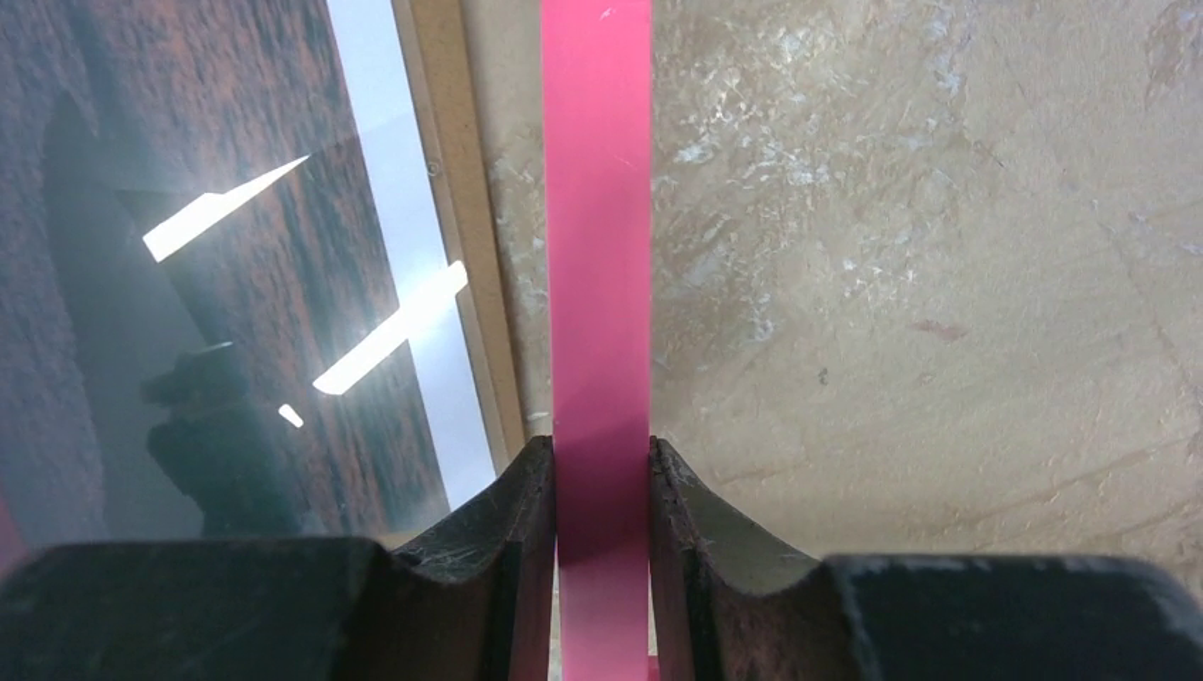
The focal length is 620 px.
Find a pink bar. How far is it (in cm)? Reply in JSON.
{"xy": [595, 29], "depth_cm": 10.9}
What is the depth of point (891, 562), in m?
0.034
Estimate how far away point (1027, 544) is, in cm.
19.8
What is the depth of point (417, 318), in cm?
17.2
